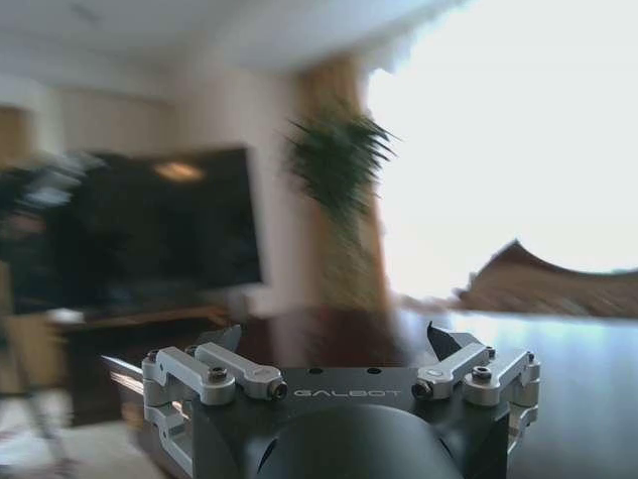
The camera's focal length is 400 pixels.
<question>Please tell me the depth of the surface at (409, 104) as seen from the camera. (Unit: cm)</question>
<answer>252.3 centimeters</answer>
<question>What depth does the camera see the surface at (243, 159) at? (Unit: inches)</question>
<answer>89.8 inches</answer>
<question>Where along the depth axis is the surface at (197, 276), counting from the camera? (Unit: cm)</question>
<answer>219.5 centimeters</answer>
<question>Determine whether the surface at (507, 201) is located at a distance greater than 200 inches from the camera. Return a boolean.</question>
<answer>False</answer>
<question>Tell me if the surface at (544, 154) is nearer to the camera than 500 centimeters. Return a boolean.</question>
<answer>True</answer>
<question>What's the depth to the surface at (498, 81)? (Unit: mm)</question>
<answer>2146 millimeters</answer>
